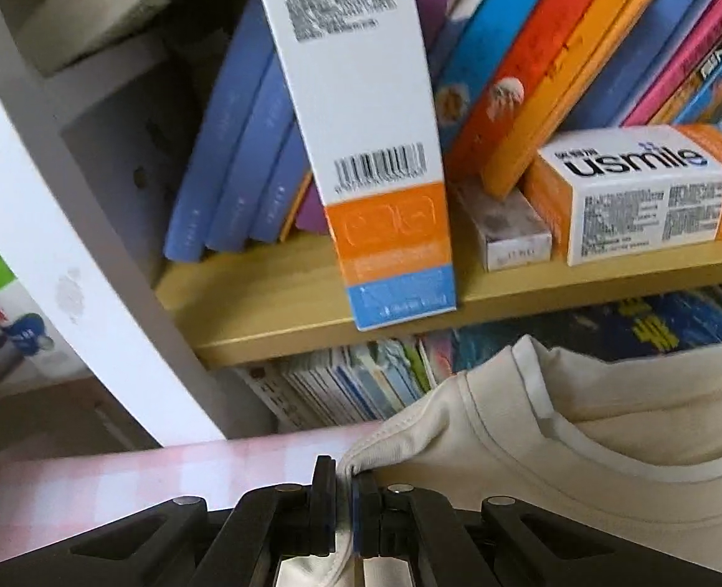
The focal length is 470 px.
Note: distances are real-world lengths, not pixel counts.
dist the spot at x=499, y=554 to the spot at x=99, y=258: 0.153 m
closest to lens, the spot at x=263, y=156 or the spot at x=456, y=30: the spot at x=456, y=30
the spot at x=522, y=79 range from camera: 0.187 m
